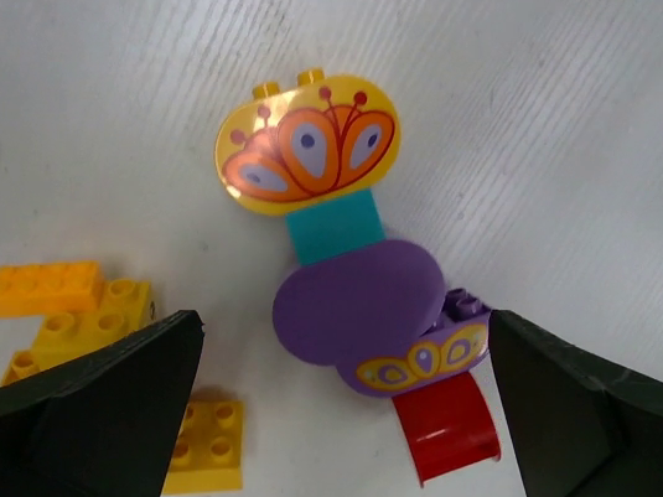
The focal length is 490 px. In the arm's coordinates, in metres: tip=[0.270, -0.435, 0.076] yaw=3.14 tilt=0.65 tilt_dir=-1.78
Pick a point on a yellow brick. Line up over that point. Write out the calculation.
Yellow brick: pixel (206, 455)
Going straight down, the gripper lands at: (334, 299)
Gap right in the image ≈ -0.051 m
Gap up in the image ≈ -0.066 m
Image right, in the arm's axes = (cos(yaw), sin(yaw)) = (cos(3.14), sin(3.14)) = (-1.000, 0.002)
Image up, in the arm's axes = (-sin(yaw), cos(yaw)) = (-0.002, -1.000)
Move = gap right × image right + gap up × image up = -0.051 × (-1.000, 0.002) + (-0.066) × (-0.002, -1.000) = (0.051, 0.066) m
New position = tip + move = (0.270, -0.435) + (0.051, 0.066) = (0.321, -0.369) m
Distance to move = √(0.051² + 0.066²) = 0.083 m
Lined up already (within 0.02 m)? 0.083 ≥ 0.02, so no
